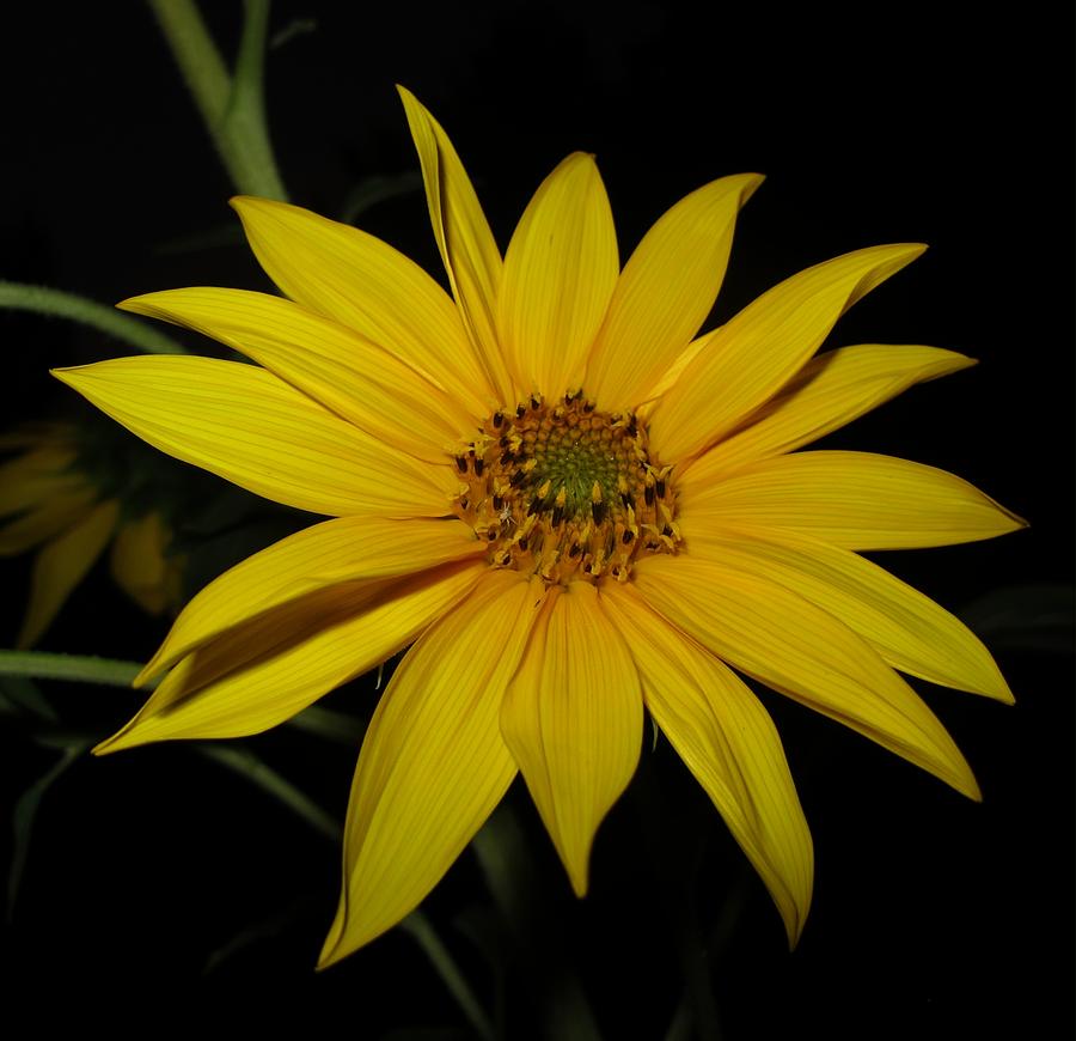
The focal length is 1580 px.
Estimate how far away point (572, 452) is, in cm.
15.0
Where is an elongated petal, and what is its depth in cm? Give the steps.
Position in the image: (262, 436)
Endpoints: (54, 371), (445, 504)
Apparent span = √((445 - 54)² + (504 - 371)²) = 413 px
True span ≈ 3.4 cm
Distance from the camera = focal length · true span / apparent span = 1580 · 3.4 / 413 = 13.0 cm
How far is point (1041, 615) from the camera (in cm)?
15.9
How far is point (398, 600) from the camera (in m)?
0.128
